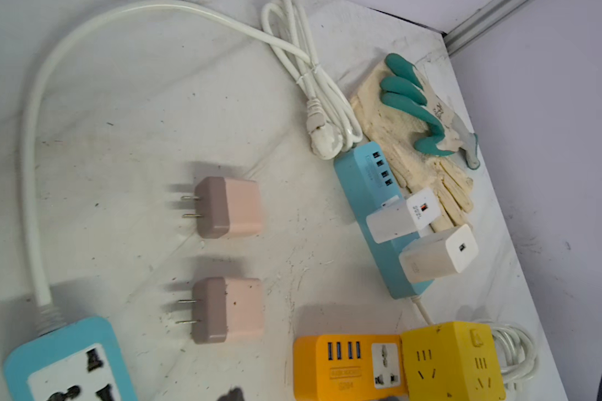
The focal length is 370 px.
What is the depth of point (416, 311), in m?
0.426
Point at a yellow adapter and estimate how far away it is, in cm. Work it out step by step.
Location: (453, 373)
Edge pixels: (405, 371), (497, 357)
Span in pixels = √((497 - 405)² + (371 - 357)²) = 93 px
Real span ≈ 8.1 cm
Depth = focal length · real span / span in pixels = 370 · 8.1 / 93 = 32.2 cm
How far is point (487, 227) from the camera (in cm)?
59.2
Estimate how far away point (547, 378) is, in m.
0.567
